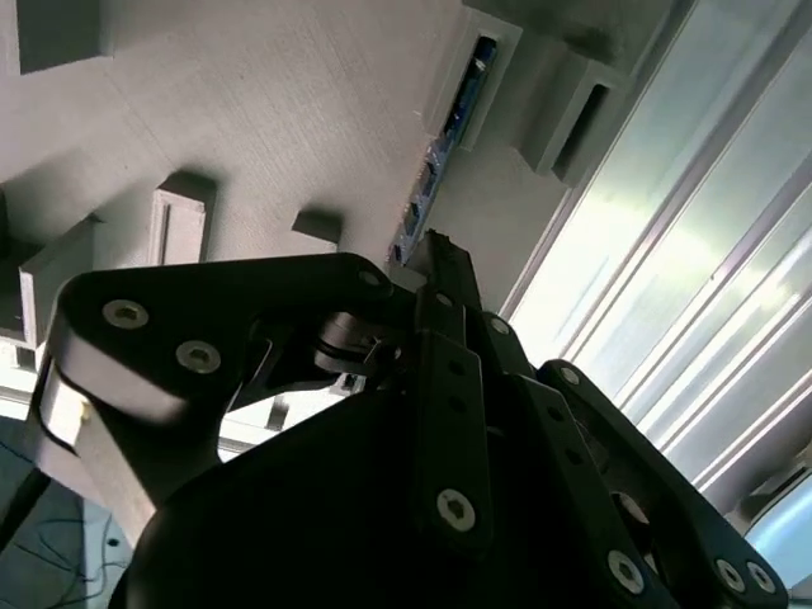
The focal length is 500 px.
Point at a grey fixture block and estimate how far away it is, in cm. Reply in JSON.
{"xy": [184, 199], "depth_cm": 17.1}
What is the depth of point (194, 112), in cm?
16.6
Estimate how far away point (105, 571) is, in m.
1.650
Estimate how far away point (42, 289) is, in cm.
16.4
